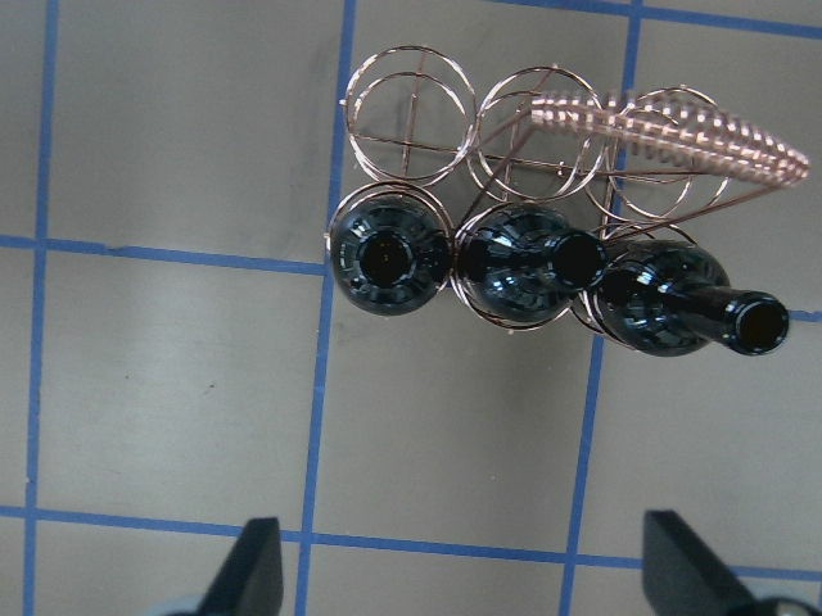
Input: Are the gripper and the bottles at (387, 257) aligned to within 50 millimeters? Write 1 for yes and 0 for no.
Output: 0
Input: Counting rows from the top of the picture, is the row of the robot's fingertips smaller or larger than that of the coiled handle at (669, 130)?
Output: The row number is larger for the robot's fingertips.
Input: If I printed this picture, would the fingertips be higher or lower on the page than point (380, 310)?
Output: The fingertips are lower in the picture.
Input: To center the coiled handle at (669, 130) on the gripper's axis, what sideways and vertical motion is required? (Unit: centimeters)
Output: It's 7.1 centimeters right and 11.3 centimeters up.
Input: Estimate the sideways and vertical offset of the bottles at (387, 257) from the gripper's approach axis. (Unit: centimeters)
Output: Go 2.4 centimeters left and 7.1 centimeters up.
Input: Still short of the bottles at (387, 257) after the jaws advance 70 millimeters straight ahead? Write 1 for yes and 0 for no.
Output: 1
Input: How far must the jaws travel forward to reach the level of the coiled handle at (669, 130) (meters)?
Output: 0.042 meters or so.
